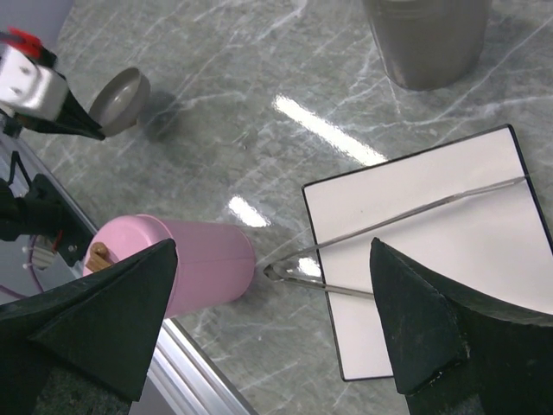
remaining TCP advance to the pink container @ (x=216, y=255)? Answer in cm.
11.1cm.
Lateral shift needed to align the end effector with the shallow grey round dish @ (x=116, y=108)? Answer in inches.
9.5in to the left.
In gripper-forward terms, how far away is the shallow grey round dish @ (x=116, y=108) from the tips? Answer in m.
0.342m.
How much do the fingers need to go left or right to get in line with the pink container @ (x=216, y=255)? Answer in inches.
2.6in to the left.
